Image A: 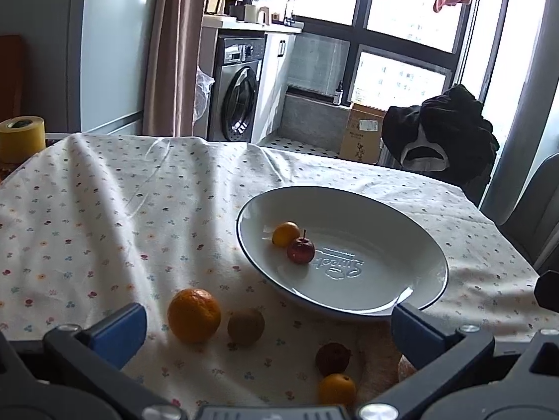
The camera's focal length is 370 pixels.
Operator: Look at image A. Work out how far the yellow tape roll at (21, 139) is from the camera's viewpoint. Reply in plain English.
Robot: The depth is 0.437 m.
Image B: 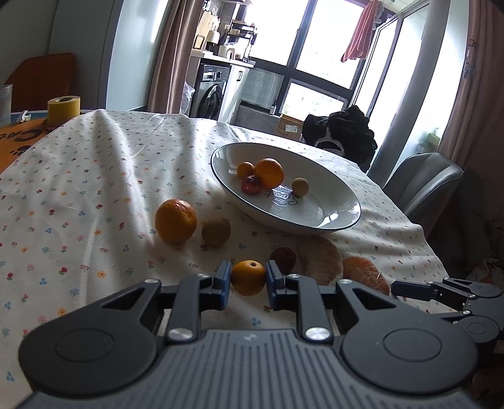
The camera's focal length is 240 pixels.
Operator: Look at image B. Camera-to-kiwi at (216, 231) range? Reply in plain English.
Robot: Roughly 0.208 m.
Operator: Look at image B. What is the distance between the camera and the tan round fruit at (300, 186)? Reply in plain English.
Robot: 0.321 m, roughly.
